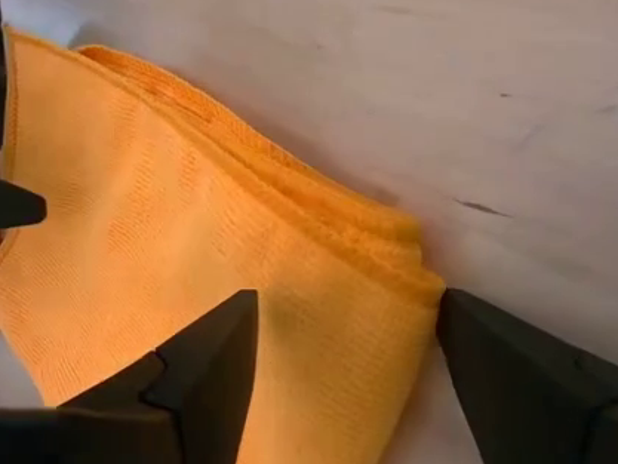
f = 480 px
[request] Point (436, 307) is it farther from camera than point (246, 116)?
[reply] no
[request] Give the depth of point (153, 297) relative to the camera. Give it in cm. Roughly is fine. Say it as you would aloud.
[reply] seventeen centimetres
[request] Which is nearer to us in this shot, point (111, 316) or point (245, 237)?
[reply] point (245, 237)
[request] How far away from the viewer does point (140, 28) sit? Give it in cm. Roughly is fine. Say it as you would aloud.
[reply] eighteen centimetres
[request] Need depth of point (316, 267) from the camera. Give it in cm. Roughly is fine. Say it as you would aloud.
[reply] twelve centimetres
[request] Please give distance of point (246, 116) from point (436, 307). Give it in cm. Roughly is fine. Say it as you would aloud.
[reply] eight centimetres
